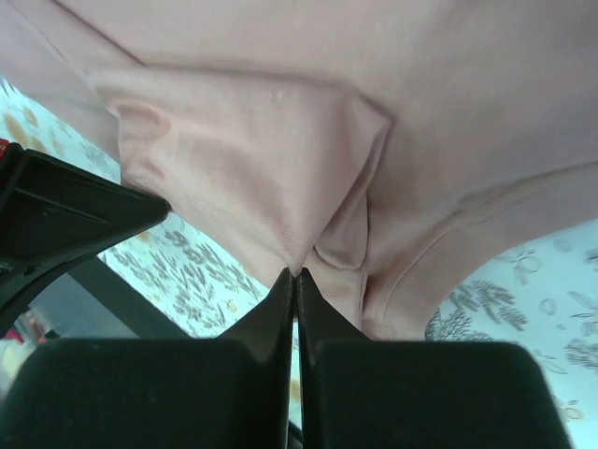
The camera is separated from the spot at pixel (x=381, y=218) by 18.6 cm.
The camera is separated from the spot at pixel (x=63, y=68) by 27.2 cm.
The camera is separated from the spot at pixel (x=175, y=109) by 21.2 cm.
